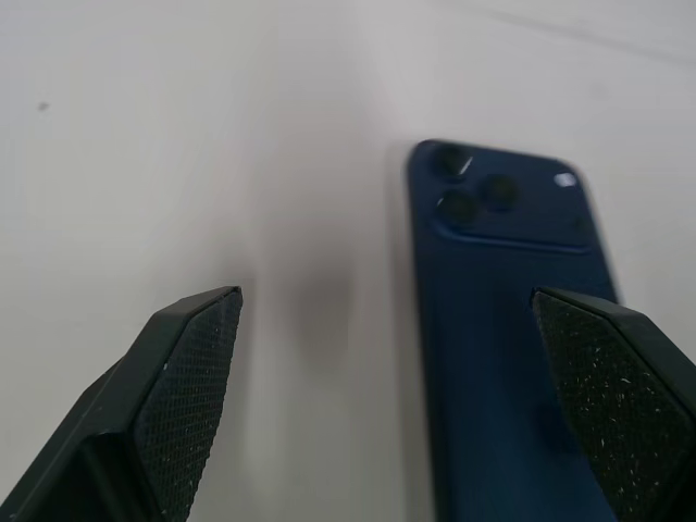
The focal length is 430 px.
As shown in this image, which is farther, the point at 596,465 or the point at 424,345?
the point at 424,345

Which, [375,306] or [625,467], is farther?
[375,306]

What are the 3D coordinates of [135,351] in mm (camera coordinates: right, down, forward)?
(-34, 14, 67)

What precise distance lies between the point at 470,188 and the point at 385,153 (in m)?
0.03

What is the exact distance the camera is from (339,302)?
0.412 ft

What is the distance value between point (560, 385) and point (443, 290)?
44mm

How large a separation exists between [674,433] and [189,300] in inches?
3.26

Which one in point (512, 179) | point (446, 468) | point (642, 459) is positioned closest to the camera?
point (642, 459)

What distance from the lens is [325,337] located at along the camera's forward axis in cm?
12.0

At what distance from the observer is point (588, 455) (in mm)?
76

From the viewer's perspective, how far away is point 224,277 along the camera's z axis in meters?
0.12

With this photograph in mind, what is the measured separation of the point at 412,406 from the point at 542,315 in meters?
0.04

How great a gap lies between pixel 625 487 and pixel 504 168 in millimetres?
110

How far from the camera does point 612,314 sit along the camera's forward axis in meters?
0.08

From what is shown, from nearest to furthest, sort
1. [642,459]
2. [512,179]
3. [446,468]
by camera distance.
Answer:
1. [642,459]
2. [446,468]
3. [512,179]

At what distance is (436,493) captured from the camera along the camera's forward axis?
0.10 meters

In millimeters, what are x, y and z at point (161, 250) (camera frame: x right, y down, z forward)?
(-52, -3, 119)

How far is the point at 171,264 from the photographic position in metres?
0.12

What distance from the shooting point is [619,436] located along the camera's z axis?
2.73 inches

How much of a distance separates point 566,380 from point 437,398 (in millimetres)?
35

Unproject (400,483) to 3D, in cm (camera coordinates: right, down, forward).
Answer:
(1.3, 5.6, 10.7)

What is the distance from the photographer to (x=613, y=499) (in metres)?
0.07

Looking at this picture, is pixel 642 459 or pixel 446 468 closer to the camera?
pixel 642 459
